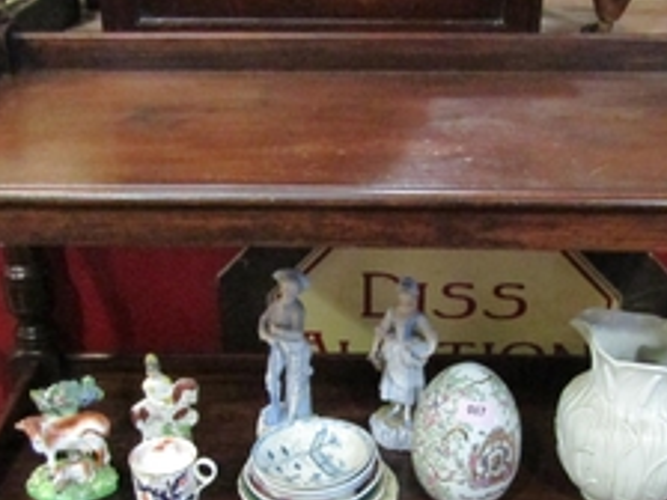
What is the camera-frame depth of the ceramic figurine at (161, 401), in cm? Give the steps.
Edge pixels: (150, 352), (150, 439)
True size parallel to the image plane ≈ 10.9 cm
Apparent size = 439 - 352 = 87 px
Focal length ≈ 1050 px
Distance = focal length · true size / apparent size = 1050 · 10.9 / 87 = 131.6 cm
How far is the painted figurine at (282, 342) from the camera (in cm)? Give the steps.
Edge pixels: (287, 268), (285, 421)
True size parallel to the image plane ≈ 19.2 cm
Apparent size = √((287 - 285)² + (421 - 268)²) = 153 px
Distance = focal length · true size / apparent size = 1050 · 19.2 / 153 = 131.8 cm
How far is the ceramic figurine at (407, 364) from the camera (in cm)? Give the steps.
Edge pixels: (421, 286), (379, 445)
True size parallel to the image plane ≈ 20.9 cm
Apparent size = √((421 - 379)² + (445 - 286)²) = 164 px
Distance = focal length · true size / apparent size = 1050 · 20.9 / 164 = 133.8 cm
